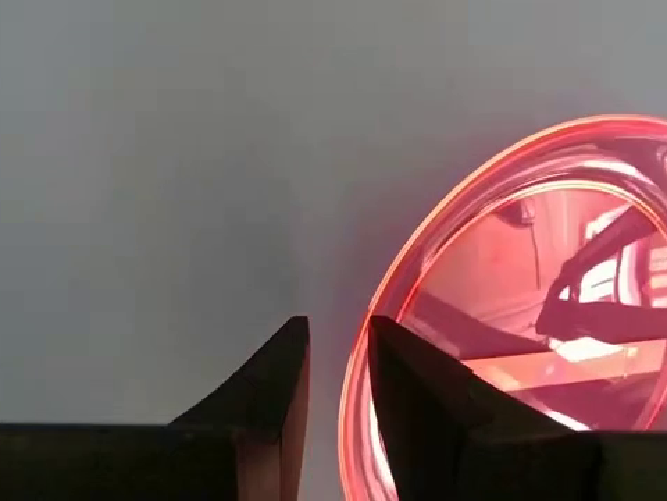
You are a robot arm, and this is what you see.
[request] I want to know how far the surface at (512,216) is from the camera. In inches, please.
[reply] 5 inches
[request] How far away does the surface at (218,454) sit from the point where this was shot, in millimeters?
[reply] 34 millimeters
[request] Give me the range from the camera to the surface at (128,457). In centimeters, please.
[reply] 3 centimeters
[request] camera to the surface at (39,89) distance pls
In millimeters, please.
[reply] 87 millimeters
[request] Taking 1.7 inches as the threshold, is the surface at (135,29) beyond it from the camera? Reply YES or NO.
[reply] YES
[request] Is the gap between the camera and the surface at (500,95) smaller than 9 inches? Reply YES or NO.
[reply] YES
